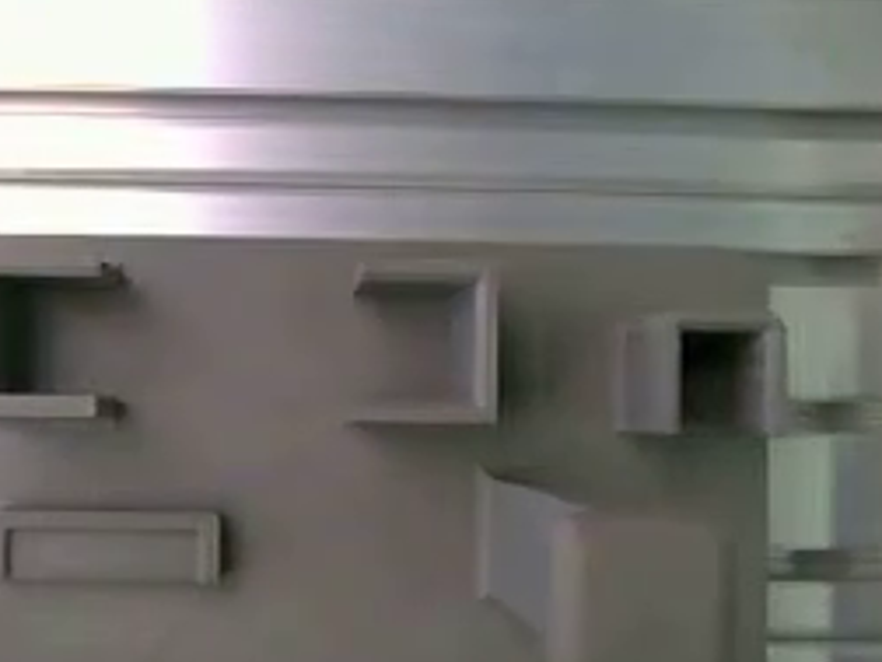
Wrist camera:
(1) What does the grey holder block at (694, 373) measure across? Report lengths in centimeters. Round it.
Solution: Just about 4 centimeters.
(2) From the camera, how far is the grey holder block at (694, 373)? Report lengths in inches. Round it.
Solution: 14 inches.
